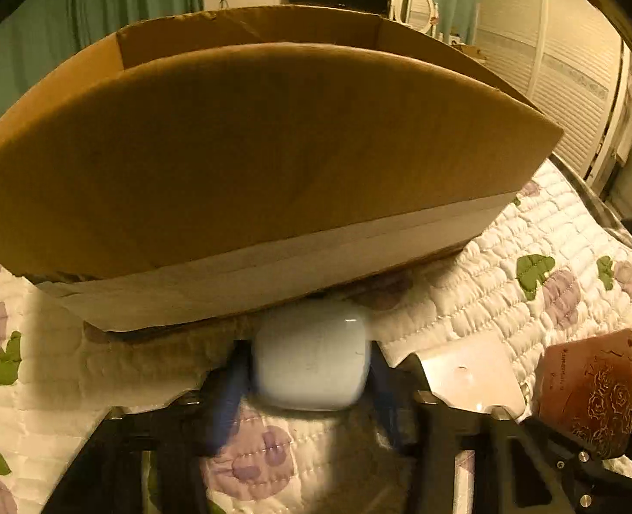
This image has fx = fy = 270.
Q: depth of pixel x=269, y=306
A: Approximately 10.9 cm
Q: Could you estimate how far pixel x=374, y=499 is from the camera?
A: Approximately 7.1 cm
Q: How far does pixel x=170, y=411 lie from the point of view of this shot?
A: Approximately 6.2 cm
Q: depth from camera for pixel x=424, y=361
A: Approximately 8.9 cm
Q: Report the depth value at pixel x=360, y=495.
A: Approximately 7.2 cm
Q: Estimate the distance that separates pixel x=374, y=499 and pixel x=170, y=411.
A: Approximately 8.5 cm
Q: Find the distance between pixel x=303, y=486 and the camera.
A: Approximately 7.3 cm
